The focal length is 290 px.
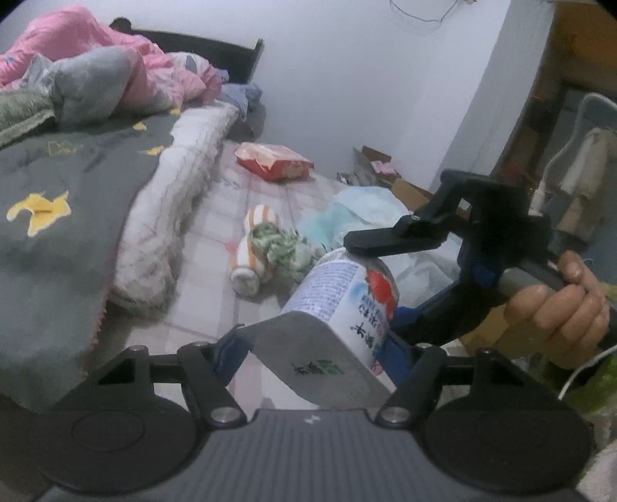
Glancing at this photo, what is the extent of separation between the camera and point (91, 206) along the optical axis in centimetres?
18.3

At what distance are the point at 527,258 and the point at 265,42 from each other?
2107 millimetres

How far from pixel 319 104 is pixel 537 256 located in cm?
205.5

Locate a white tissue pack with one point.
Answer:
(339,328)

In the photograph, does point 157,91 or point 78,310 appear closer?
point 78,310

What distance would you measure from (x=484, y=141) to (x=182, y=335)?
2.057 meters

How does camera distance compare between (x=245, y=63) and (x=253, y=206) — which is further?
(x=245, y=63)

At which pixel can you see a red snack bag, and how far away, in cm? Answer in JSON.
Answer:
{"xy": [274, 160], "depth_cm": 56.9}

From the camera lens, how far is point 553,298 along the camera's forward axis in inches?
5.38

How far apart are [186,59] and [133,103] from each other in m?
0.571

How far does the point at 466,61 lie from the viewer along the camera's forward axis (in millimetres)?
1444

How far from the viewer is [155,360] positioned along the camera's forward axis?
84mm

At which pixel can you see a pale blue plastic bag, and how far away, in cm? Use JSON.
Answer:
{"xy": [363, 212], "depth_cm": 37.1}

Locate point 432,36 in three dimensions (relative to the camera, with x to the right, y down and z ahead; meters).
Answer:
(0.956, -1.798, 1.588)

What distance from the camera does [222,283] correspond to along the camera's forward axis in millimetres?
274

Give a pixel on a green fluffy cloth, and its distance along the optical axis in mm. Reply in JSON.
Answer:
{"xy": [282, 247], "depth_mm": 256}

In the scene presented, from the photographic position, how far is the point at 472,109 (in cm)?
145.5

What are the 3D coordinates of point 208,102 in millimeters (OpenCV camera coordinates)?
(-440, -682, 1025)

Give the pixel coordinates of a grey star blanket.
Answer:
[66,216]

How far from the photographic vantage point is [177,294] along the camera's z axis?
9.18 inches

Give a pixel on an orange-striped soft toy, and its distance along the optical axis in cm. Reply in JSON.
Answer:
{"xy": [255, 247], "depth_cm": 26.8}

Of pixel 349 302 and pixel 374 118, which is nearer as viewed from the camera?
pixel 349 302

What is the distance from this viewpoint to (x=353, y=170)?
2169 millimetres
